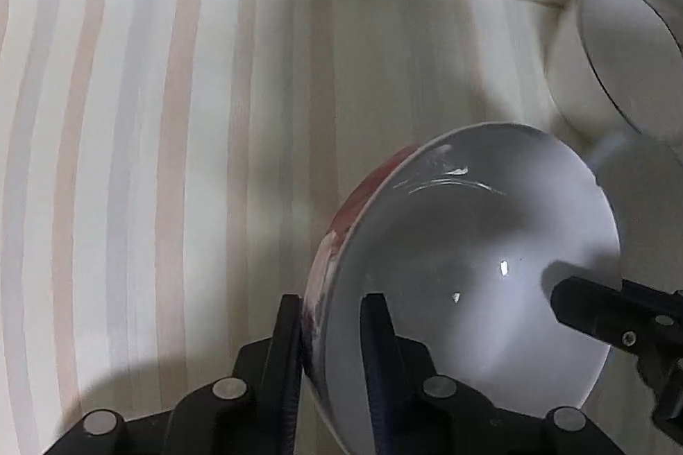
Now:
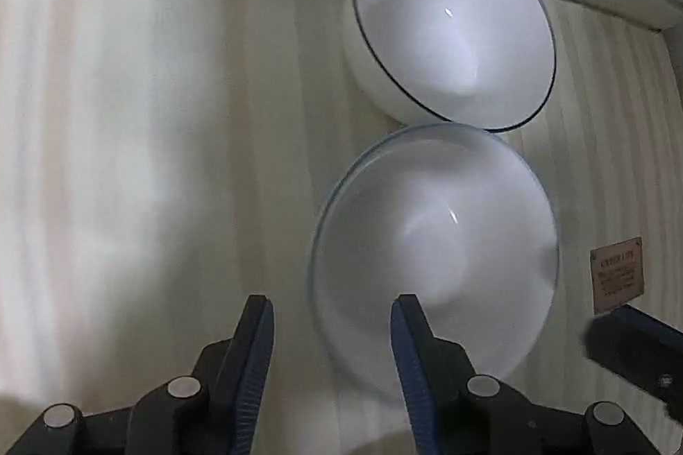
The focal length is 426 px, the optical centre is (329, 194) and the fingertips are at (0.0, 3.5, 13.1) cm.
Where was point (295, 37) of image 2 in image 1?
[514, 61]
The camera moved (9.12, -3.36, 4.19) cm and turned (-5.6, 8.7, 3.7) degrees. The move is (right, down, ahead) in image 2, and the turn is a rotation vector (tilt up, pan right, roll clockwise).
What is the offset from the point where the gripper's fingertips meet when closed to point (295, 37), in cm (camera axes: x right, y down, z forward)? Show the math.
Same point in image 1: (514, 61)
Lens distortion: too large to triangulate
Estimated depth ~ 20.9 cm
Right of the camera ~ -1.8 cm
Down from the camera ~ -8.1 cm
From the fingertips = (right, down, depth) - fingertips = (-1.8, -8.1, 20.9) - (0.0, 3.5, 13.1) = (-1.8, -11.6, 7.8) cm
Would closing now pinch that exact spot? no
